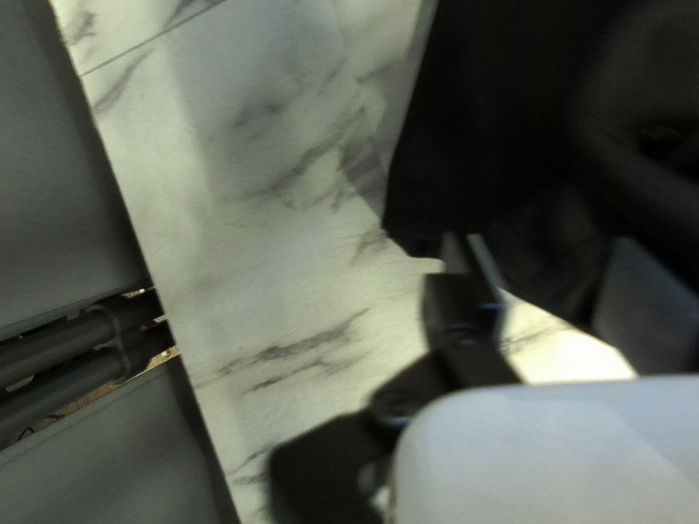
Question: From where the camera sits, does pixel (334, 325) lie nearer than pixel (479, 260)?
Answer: No.

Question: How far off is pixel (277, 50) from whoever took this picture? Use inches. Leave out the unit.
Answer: 10.3

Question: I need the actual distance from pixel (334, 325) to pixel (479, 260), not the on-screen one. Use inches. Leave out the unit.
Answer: 6.2

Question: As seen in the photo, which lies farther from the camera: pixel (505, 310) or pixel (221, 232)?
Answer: pixel (221, 232)

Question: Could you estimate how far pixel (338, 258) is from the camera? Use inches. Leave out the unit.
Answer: 10.8

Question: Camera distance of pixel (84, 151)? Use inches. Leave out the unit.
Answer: 12.5

